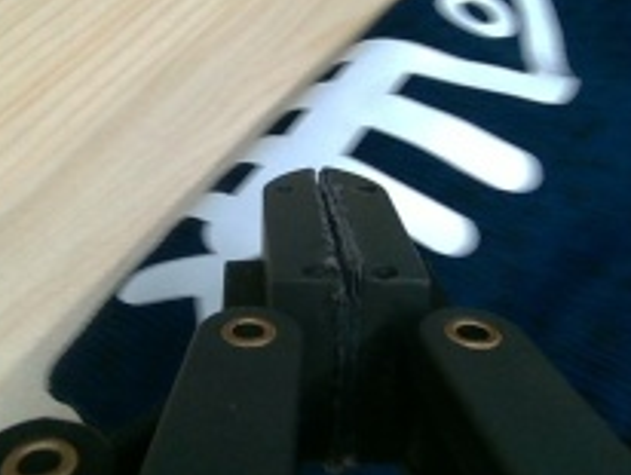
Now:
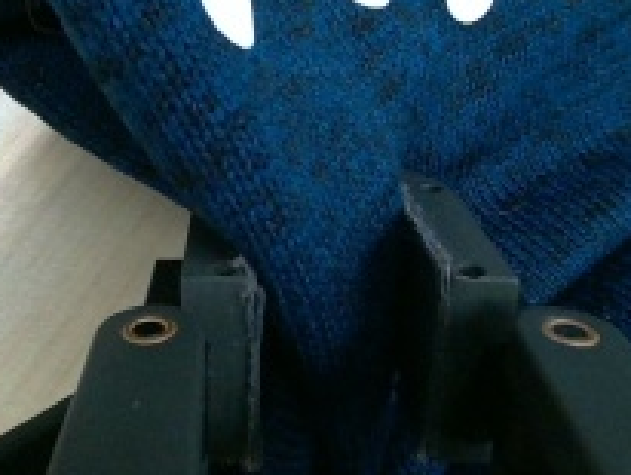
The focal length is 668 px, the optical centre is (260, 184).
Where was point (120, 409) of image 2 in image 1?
on the gripper
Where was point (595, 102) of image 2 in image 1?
out of view
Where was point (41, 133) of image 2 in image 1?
hidden
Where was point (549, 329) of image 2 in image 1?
on the gripper
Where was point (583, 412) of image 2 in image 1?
on the gripper
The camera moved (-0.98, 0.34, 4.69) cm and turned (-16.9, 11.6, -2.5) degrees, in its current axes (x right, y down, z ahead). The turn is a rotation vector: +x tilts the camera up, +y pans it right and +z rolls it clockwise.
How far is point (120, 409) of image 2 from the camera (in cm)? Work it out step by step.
In image 1: it moves with the camera, so can't triangulate
Depth ≈ 6.0 cm
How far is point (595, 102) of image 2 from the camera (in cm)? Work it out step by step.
In image 1: out of view, so can't triangulate
Depth ≈ 13.7 cm
